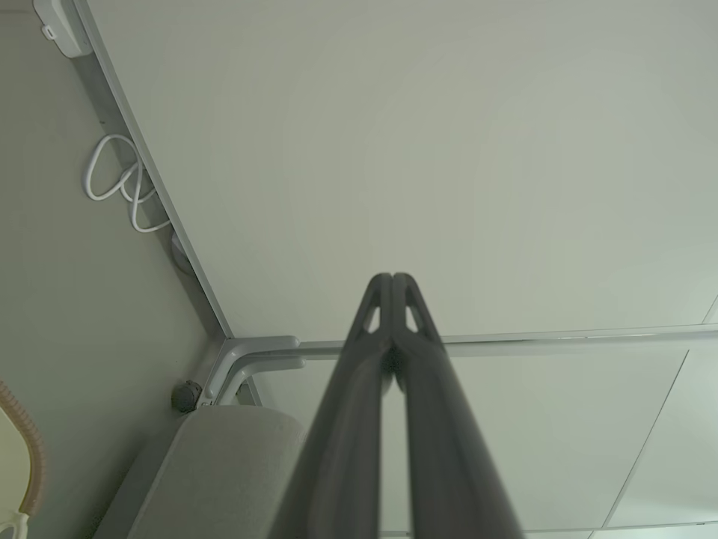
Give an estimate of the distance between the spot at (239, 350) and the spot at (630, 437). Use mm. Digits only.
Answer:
1176
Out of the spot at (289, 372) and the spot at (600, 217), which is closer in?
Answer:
spot at (600, 217)
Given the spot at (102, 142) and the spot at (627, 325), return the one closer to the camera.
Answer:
spot at (102, 142)
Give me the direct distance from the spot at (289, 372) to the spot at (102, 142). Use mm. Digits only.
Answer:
677
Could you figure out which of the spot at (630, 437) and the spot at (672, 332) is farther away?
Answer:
spot at (630, 437)
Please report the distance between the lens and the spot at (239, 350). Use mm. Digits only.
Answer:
970
